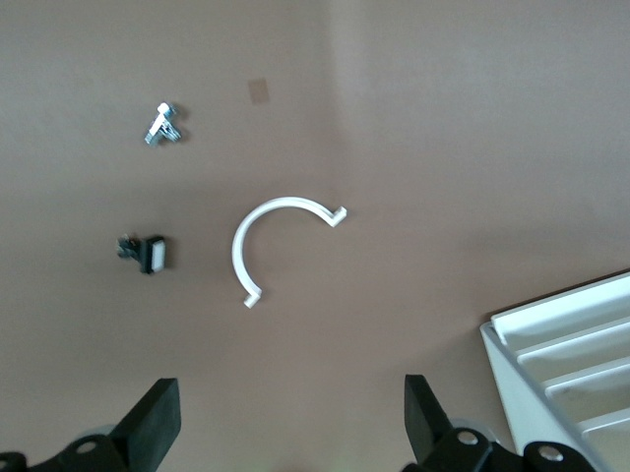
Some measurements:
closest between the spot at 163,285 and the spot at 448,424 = the spot at 448,424
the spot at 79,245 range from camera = 22 inches
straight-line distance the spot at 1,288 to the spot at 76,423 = 10 inches
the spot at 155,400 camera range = 5 inches
